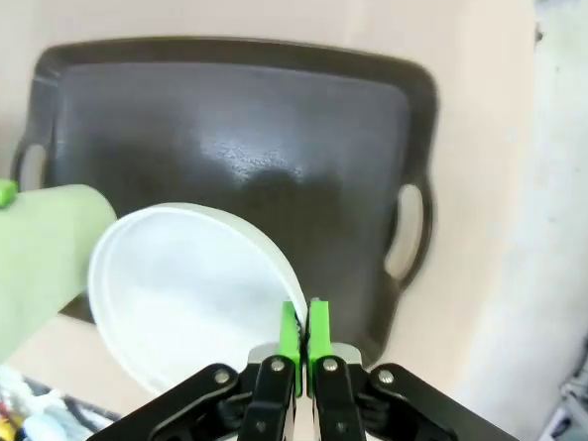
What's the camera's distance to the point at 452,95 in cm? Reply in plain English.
The depth is 29cm.

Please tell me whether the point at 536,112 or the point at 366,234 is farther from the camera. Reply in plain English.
My answer is the point at 536,112.

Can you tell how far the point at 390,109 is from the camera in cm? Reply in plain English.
That's 30cm.

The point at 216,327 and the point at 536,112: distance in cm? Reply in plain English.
Somewhere around 144cm.

